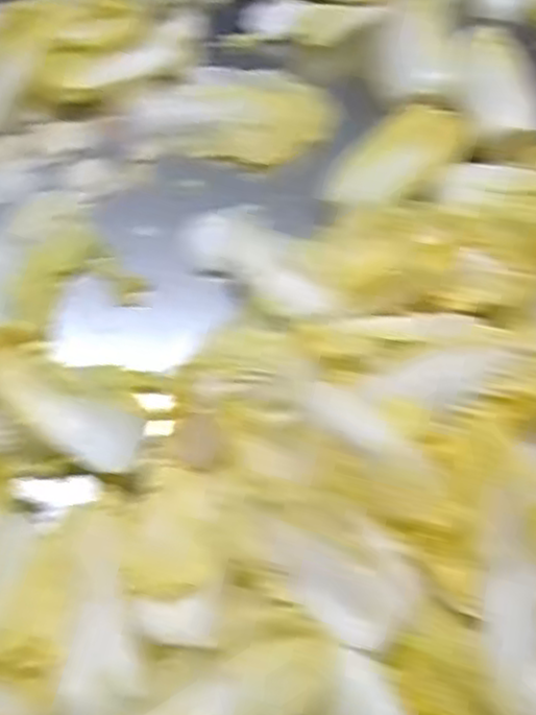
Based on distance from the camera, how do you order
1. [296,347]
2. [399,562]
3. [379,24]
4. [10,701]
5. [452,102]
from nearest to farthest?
[10,701]
[399,562]
[296,347]
[452,102]
[379,24]

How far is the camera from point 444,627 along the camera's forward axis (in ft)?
1.344

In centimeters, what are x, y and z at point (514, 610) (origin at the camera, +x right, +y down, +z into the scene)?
(13.4, 13.7, 42.3)

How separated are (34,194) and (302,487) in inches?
12.41

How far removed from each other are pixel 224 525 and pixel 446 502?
0.125 meters

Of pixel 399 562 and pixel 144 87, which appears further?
pixel 144 87

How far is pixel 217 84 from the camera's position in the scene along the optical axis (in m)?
0.620

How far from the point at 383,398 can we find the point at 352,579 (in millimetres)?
103

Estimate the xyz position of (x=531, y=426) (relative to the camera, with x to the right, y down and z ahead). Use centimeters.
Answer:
(15.8, 4.1, 46.1)

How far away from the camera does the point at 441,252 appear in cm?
49.4

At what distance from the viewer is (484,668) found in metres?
0.403

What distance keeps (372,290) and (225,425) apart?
0.124m

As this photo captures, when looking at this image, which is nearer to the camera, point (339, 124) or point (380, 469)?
point (380, 469)

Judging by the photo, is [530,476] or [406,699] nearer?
[406,699]

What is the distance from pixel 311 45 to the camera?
632mm

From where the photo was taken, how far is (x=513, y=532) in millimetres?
440

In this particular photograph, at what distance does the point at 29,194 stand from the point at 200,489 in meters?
0.283

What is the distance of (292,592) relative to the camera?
0.414 metres

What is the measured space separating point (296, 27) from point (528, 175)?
25.3cm

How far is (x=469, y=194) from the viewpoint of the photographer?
1.736ft

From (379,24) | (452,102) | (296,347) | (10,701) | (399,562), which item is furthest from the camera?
(379,24)

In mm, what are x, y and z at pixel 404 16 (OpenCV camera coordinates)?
(116, -290, 631)

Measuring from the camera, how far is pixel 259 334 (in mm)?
469
